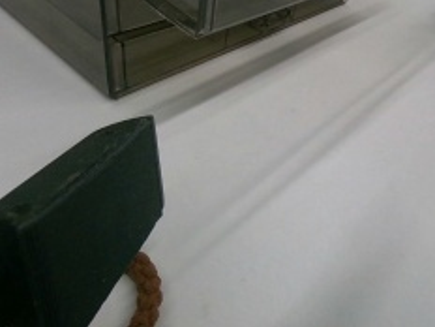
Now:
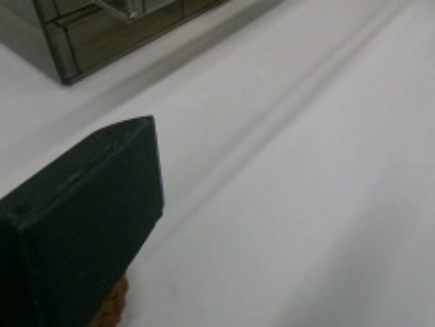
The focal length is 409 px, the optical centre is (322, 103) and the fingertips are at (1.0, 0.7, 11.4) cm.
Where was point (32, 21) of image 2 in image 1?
[95, 34]
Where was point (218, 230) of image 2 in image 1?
[251, 253]
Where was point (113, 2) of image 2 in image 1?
[183, 19]
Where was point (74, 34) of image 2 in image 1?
[128, 51]
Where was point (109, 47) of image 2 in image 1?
[157, 67]
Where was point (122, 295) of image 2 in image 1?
[155, 306]
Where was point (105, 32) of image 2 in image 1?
[156, 52]
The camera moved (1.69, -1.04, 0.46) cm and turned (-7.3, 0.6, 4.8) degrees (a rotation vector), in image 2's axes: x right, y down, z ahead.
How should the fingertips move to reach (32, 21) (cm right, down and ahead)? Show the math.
Match in image 1: (95, 34)
Lens distortion: small
With the camera's turn undone = (95, 34) rotated by (7.3, -0.6, -4.8) degrees = (76, -1)
Disparity in x = 76 - 32 = 44 px
Pixels from centre = 76 - 322 = -246 px
Depth = (focal length × move right - pixels from centre × move ahead) / disparity = (409 × 1.69 - (-246) × 0.46) / 44 = (691.21 - (-113.16)) / 44 = 804.37 / 44 = 18.3 cm
Right of the camera = (x - centre x) × depth / focal length = (32 - 322) × 18.3 / 409 = -13.0 cm
Down from the camera = (y - centre y) × depth / focal length = (21 - 103) × 18.3 / 409 = -3.7 cm
From the fingertips = (right, down, depth) - fingertips = (-13.0, -3.7, 18.3) - (1.0, 0.7, 11.4) = (-14.0, -4.4, 6.9) cm
Is that point where the fingertips would close? no
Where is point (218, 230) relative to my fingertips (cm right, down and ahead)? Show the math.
Match in image 1: (251, 253)
Lens distortion: small
With the camera's turn undone = (251, 253) rotated by (7.3, -0.6, -4.8) degrees = (260, 202)
Disparity in x = 260 - 218 = 42 px
Pixels from centre = 260 - 322 = -62 px
Depth = (focal length × move right - pixels from centre × move ahead) / disparity = (409 × 1.69 - (-62) × 0.46) / 42 = (691.21 - (-28.52)) / 42 = 719.73 / 42 = 17.1 cm
Right of the camera = (x - centre x) × depth / focal length = (218 - 322) × 17.1 / 409 = -4.3 cm
Down from the camera = (y - centre y) × depth / focal length = (230 - 103) × 17.1 / 409 = 5.3 cm
From the fingertips = (right, down, depth) - fingertips = (-4.3, 5.3, 17.1) - (1.0, 0.7, 11.4) = (-5.3, 4.6, 5.7) cm
Is that point where the fingertips would close? no
